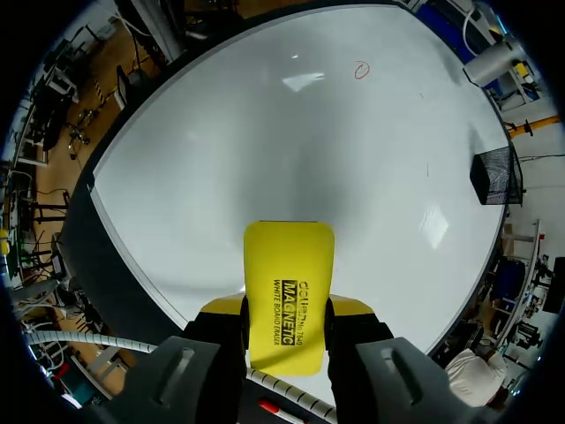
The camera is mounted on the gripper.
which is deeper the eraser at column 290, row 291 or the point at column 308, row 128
the point at column 308, row 128
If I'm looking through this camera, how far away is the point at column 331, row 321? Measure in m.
0.078 m
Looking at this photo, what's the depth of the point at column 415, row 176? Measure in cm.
18.0 cm
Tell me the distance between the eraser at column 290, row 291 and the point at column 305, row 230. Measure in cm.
3.2 cm
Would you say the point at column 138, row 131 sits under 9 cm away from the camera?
no
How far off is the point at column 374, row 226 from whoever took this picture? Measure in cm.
17.6 cm
